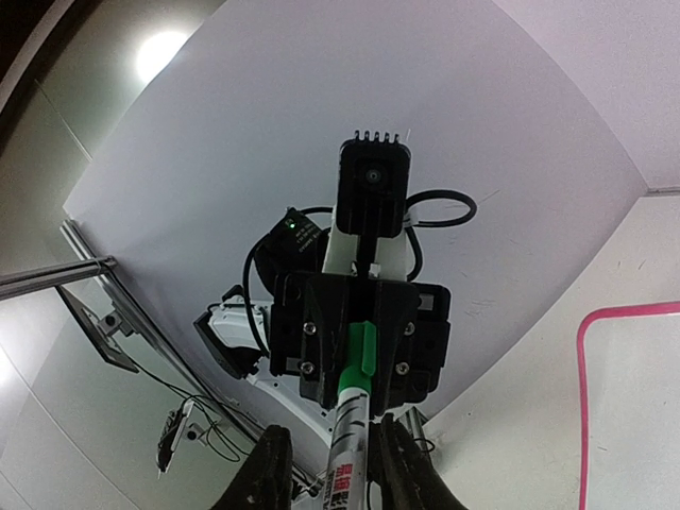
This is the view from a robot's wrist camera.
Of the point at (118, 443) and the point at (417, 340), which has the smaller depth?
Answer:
The point at (417, 340)
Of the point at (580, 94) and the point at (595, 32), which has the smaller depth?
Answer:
The point at (595, 32)
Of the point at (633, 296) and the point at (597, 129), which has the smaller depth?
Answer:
The point at (633, 296)
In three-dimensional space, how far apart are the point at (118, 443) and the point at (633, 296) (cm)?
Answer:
Approx. 133.6 centimetres
